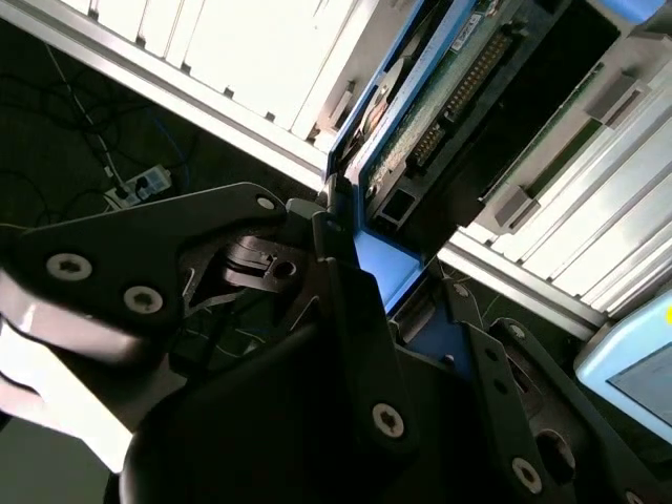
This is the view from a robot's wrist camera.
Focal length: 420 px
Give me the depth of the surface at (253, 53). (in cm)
Somewhere near 33.5 cm.
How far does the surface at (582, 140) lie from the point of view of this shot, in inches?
Roughly 13.1 in from the viewpoint.
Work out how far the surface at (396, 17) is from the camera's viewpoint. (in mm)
Estimated at 311 mm.
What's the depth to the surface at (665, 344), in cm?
Maybe 41.0 cm.
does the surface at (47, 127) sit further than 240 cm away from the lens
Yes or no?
No.
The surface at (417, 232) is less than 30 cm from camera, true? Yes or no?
Yes.
